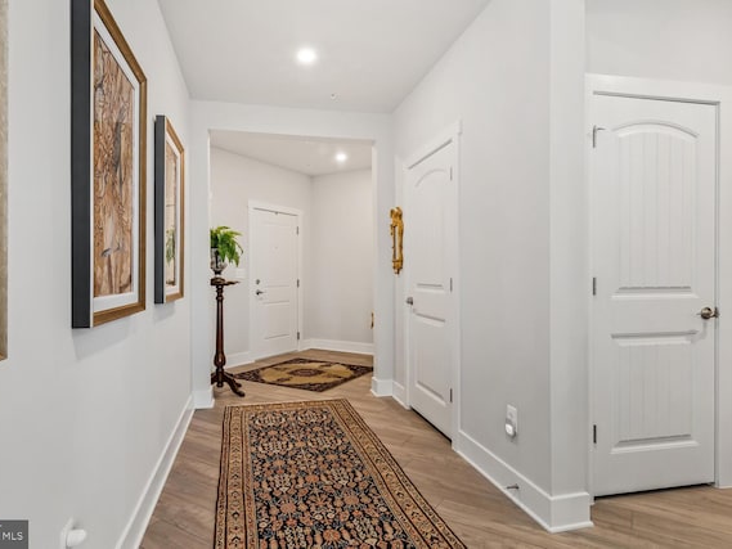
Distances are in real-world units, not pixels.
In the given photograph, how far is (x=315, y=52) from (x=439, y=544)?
292 centimetres

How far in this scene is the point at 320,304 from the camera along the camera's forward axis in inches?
270

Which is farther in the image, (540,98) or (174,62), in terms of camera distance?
(174,62)

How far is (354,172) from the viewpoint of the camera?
6521 millimetres

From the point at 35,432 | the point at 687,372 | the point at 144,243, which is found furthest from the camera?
the point at 687,372

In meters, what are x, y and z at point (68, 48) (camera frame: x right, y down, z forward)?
(-0.82, -0.62, 1.24)

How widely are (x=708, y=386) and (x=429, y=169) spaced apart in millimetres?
2112

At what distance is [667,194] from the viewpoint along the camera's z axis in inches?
92.0

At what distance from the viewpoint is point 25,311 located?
0.99 meters

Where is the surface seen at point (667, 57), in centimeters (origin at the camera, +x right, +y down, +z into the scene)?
(151, -109, 236)

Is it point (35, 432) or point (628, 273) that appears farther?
point (628, 273)

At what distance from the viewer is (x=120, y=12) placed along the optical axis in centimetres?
173

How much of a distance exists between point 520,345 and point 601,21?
1.61 meters

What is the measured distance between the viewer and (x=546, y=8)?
2069 millimetres

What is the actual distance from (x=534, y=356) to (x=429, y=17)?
199 cm

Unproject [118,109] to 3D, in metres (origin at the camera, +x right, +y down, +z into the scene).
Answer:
(-0.88, -0.58, 1.60)

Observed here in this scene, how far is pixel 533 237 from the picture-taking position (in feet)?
7.16

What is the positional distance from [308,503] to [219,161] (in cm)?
431

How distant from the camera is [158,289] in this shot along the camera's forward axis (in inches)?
92.0

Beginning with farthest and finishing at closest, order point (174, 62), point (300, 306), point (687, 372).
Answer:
point (300, 306) > point (174, 62) > point (687, 372)

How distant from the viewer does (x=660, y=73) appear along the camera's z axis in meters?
2.34

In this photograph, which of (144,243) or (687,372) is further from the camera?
(687,372)

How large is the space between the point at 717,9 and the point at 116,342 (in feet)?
10.7
